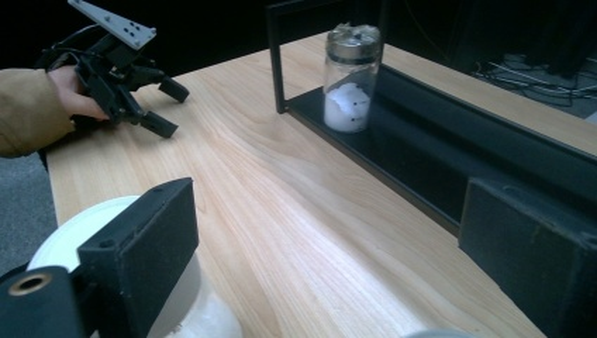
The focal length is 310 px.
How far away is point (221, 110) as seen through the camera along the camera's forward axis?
0.495 meters

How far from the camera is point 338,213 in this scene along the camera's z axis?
333mm

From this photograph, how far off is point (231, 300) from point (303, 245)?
83 mm

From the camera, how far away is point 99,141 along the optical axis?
436 millimetres

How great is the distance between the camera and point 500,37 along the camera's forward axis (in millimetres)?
1907

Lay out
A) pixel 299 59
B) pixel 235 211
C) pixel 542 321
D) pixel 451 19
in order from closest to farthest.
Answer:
1. pixel 542 321
2. pixel 235 211
3. pixel 299 59
4. pixel 451 19

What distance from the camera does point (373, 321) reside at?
248mm

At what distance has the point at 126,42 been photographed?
44.1cm

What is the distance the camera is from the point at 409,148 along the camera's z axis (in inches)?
15.21

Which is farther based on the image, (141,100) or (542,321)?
(141,100)

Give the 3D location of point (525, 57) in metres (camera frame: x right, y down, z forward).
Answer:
(1.500, -0.738, 2.001)

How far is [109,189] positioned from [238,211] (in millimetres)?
165

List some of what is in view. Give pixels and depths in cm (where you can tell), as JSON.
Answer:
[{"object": "white lid", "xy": [66, 235]}, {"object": "jar", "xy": [349, 78], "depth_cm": 37.5}]

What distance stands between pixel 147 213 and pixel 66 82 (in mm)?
475

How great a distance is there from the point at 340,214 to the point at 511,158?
0.741 feet

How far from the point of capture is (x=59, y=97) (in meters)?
0.416

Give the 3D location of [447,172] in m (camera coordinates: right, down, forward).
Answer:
(0.171, 0.004, 0.351)

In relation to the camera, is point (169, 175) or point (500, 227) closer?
point (500, 227)
